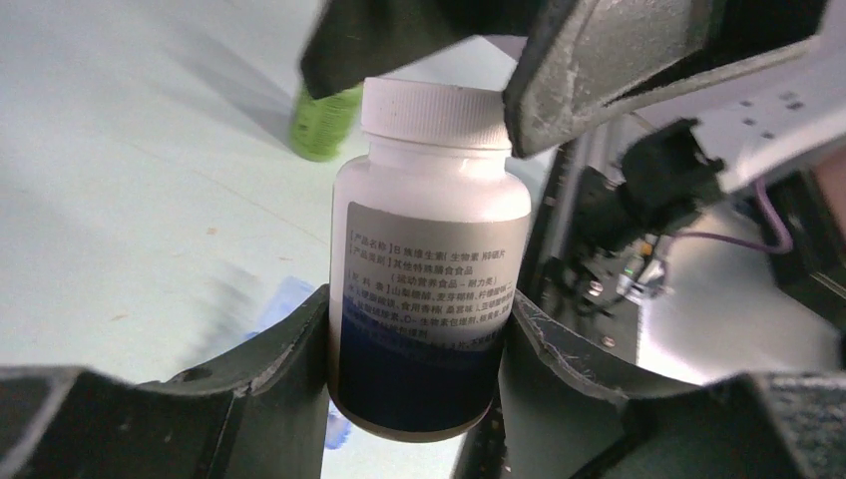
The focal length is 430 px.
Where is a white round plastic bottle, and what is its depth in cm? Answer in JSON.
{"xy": [433, 207], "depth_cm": 9.1}
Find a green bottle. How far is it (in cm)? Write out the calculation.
Position in the image: (324, 117)
Endpoints: (294, 112), (351, 126)
Apparent span = sqrt((351 - 294)**2 + (126 - 112)**2) = 59 px
Real span ~ 4.7 cm
Distance from the camera = focal length * real span / apparent span = 430 * 4.7 / 59 = 34.3 cm
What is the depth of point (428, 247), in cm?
9.3
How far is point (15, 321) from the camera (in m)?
0.241
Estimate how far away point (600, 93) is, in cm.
8.0
